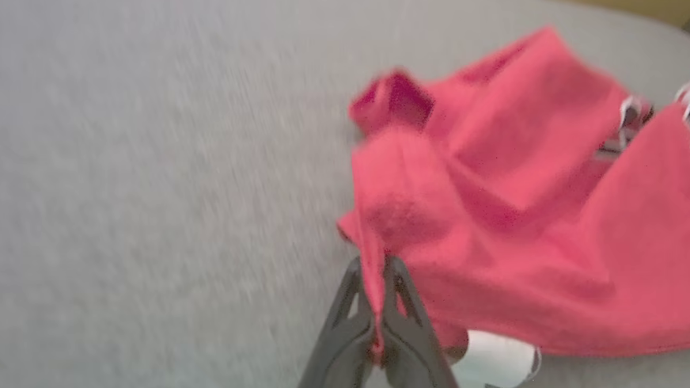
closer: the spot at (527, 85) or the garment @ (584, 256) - the garment @ (584, 256)
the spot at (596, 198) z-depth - 17 centimeters
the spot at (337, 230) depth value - 15 centimeters
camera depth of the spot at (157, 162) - 15 centimeters
